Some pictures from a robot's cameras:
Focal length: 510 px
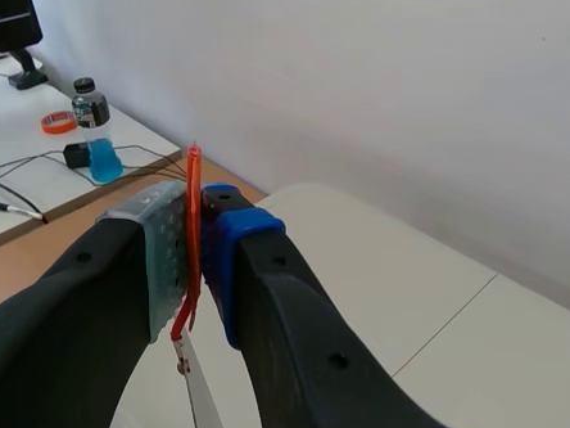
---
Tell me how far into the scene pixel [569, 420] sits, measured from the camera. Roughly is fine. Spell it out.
Forty-four centimetres
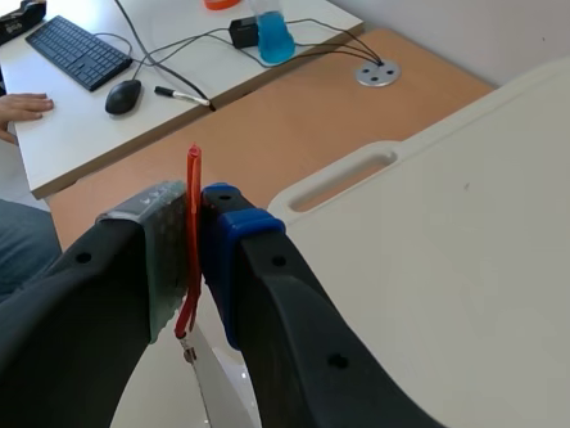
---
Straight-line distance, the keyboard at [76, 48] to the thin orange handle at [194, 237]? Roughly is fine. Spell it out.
One hundred sixteen centimetres
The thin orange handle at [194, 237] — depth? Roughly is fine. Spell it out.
Twelve centimetres
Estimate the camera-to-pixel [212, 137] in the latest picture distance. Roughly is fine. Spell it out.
Eighty-five centimetres
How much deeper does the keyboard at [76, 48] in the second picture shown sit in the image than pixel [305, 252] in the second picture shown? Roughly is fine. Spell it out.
Seventy-one centimetres
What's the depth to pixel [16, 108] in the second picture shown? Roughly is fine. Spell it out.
Ninety-eight centimetres
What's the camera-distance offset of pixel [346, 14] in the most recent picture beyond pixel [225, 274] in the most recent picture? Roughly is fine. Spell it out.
Ninety centimetres
